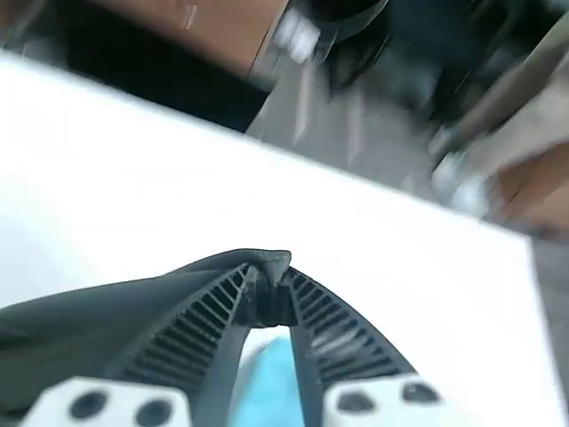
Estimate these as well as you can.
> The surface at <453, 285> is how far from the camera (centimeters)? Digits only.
48.0
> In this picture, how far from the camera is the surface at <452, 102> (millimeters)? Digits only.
1918
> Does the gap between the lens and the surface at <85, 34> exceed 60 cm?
Yes.
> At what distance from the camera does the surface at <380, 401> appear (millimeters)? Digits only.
75
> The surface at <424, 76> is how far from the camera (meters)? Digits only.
2.043
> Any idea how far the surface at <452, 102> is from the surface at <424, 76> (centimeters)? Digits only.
22.9
